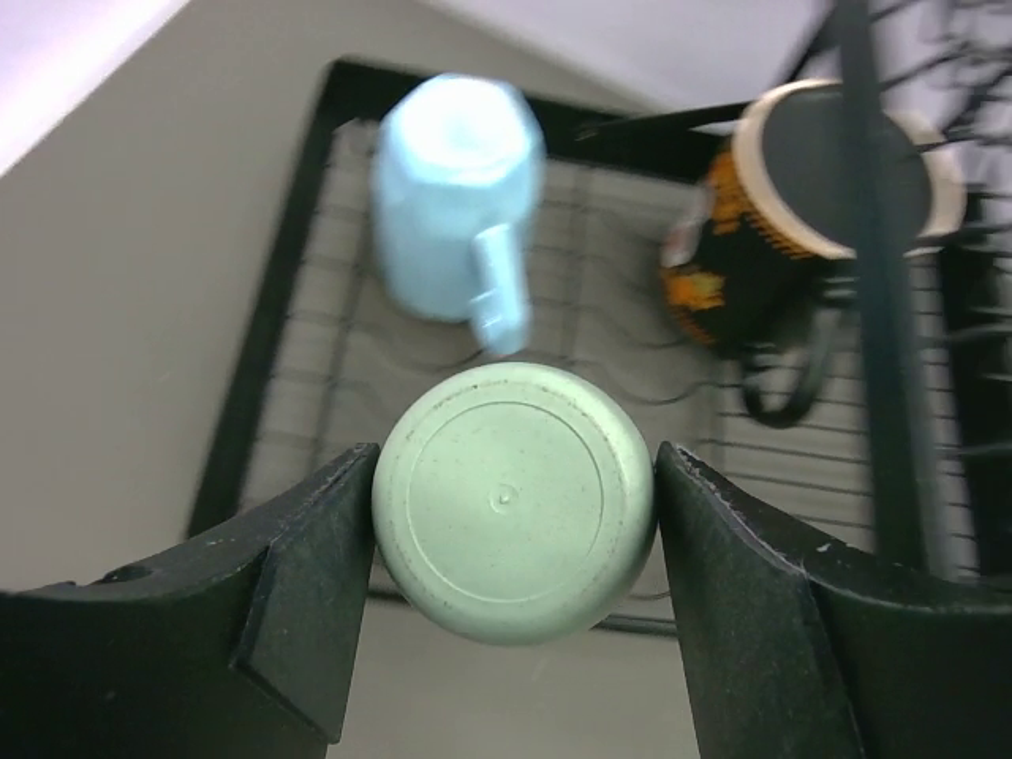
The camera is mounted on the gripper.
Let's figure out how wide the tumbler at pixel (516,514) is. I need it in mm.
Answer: 55
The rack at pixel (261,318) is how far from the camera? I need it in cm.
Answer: 31.4
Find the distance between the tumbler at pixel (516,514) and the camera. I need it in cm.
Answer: 11.8
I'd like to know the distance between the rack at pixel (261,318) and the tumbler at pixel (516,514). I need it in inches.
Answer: 9.5
